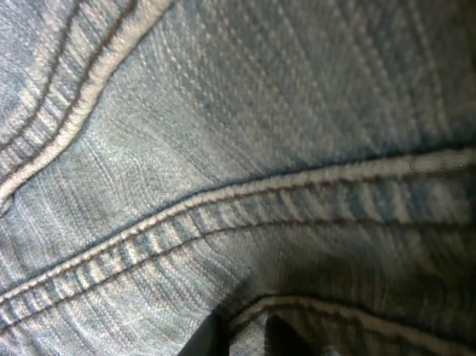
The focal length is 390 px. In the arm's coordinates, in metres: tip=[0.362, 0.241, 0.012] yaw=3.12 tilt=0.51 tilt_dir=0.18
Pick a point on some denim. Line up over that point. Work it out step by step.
Denim: pixel (323, 151)
Where the gripper would land: (252, 325)
Error right in the picture ≈ 0.010 m
Error up in the picture ≈ 0.045 m
Picture right, in the arm's axes = (cos(yaw), sin(yaw)) = (cos(3.12), sin(3.12)) = (-1.000, 0.022)
Picture up, in the arm's axes = (-sin(yaw), cos(yaw)) = (-0.022, -1.000)
Move = error right · picture right + error up · picture up = 0.010 · (-1.000, 0.022) + 0.045 · (-0.022, -1.000) = (-0.011, -0.045) m
New position = tip + move = (0.362, 0.241) + (-0.011, -0.045) = (0.351, 0.196) m
Length of the move = √((-0.011)² + (-0.045)²) = 0.046 m
Lined up before the move (within 0.02 m)? 0.046 ≥ 0.02, so no
